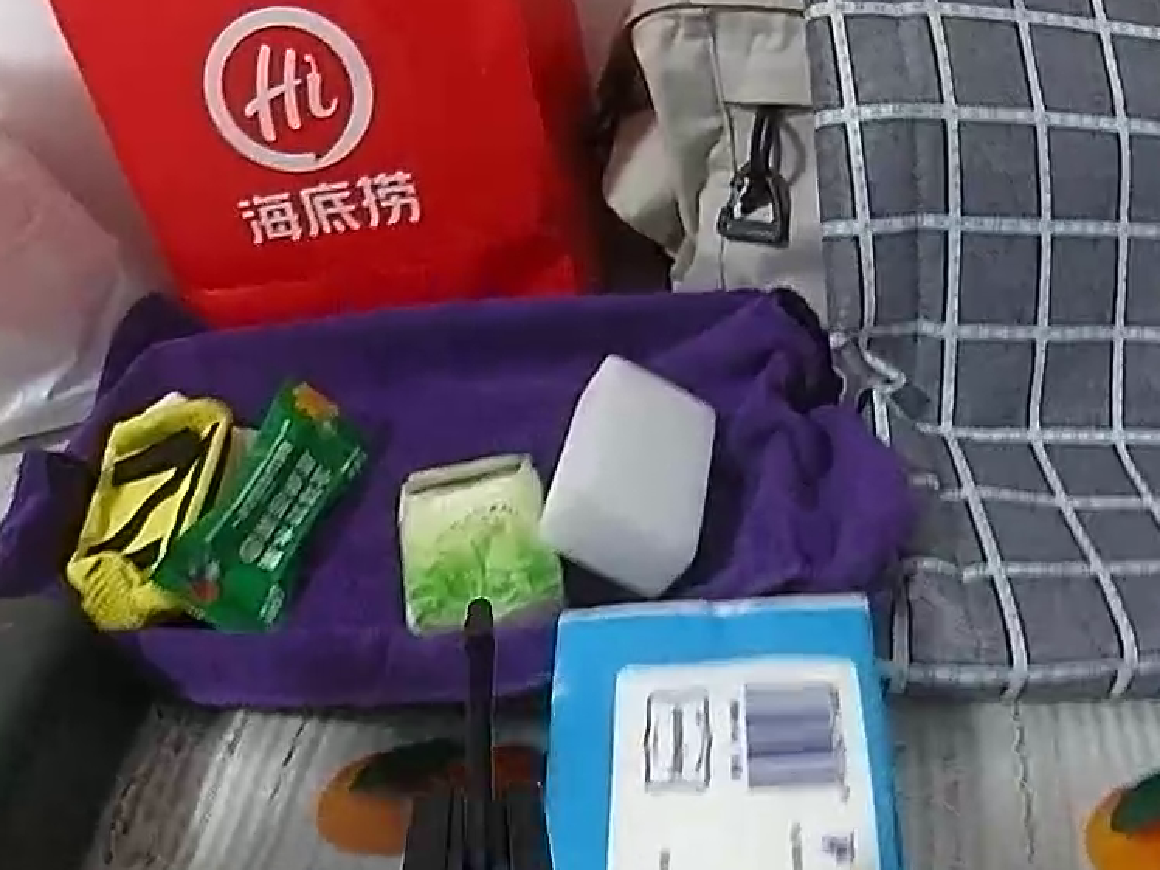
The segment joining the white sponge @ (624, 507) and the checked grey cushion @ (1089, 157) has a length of 0.235 m.
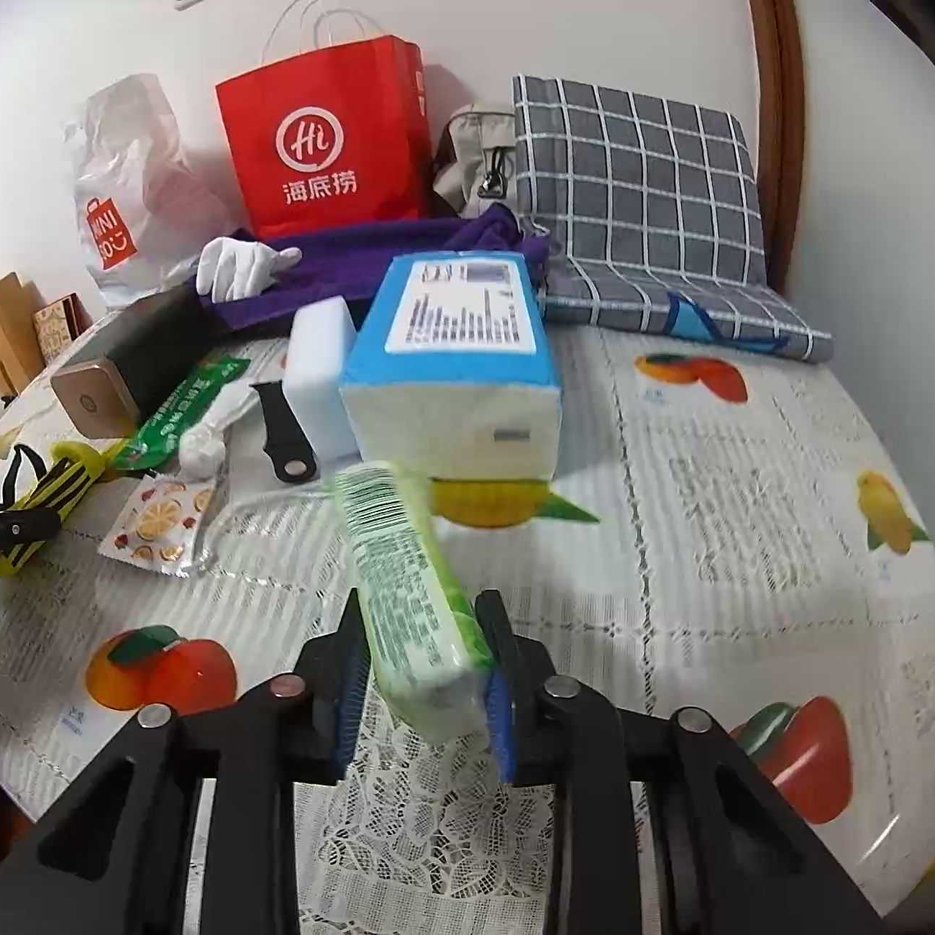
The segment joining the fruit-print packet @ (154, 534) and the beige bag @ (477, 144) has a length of 0.488 m.
